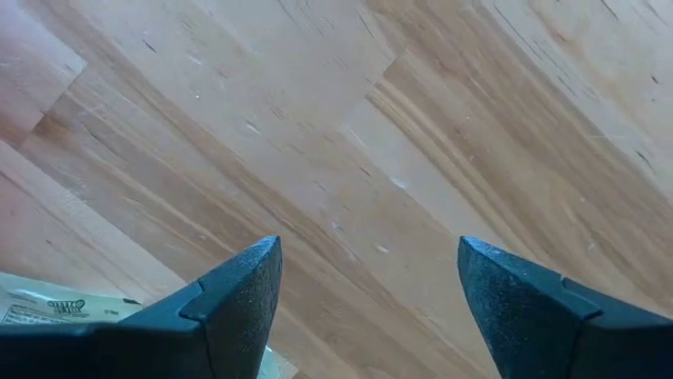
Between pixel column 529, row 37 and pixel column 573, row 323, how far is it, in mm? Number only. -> 127
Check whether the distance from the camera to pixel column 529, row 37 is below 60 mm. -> No.
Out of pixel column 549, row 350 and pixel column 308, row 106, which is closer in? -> pixel column 549, row 350
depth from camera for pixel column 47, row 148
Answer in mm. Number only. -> 134
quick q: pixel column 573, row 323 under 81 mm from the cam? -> Yes.
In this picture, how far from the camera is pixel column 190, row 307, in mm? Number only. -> 64
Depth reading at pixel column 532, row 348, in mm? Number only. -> 72
